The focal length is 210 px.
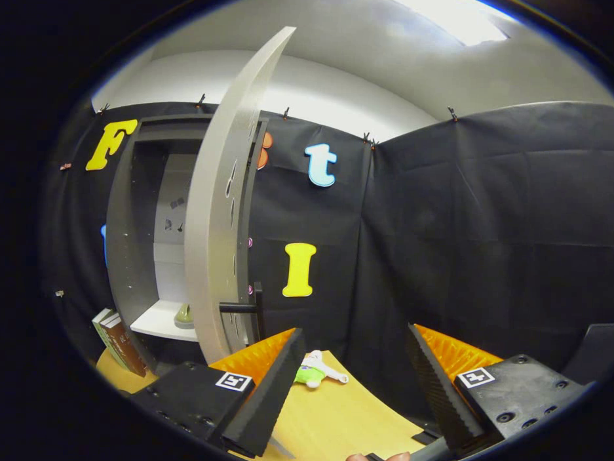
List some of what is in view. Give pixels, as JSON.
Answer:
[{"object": "dark handle", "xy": [247, 307]}, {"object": "white shelf", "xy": [158, 321]}, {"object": "wooden table", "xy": [338, 420]}, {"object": "grey cabinet", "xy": [128, 242]}]

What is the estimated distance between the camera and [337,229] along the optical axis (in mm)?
1313

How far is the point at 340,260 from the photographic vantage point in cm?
133.0

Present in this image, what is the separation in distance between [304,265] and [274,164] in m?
0.68

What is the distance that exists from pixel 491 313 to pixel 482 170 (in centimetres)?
64.7

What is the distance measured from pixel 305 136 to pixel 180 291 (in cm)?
111.6

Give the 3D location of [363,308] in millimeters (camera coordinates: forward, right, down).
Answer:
(1265, 344, 578)

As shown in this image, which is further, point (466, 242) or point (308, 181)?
point (308, 181)

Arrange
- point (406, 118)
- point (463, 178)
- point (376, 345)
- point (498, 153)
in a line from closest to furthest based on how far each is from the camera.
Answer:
point (498, 153) < point (463, 178) < point (376, 345) < point (406, 118)

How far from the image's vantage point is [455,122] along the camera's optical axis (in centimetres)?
70.1

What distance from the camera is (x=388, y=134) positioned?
4.701 ft

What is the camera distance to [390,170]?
45.68 inches

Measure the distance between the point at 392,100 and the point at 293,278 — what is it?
1830mm

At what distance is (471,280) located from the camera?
62.5cm

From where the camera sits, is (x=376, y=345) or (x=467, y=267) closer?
(x=467, y=267)

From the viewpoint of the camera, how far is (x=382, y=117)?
4.644 feet

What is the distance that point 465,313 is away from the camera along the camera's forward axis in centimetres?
61.8

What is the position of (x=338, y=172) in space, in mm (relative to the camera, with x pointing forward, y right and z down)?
(1294, 184, -416)
